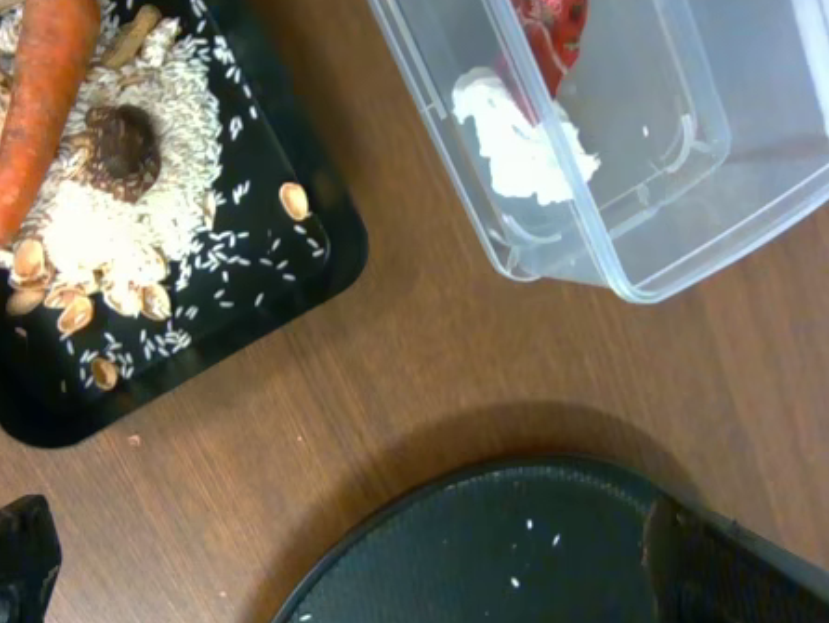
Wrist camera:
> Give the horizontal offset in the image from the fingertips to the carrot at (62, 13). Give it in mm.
left: 126 mm
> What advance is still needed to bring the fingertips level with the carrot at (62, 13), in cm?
about 21.7 cm
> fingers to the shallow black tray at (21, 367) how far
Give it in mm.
about 254 mm
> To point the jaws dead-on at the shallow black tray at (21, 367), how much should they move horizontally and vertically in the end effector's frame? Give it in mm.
left: 162 mm; down: 80 mm
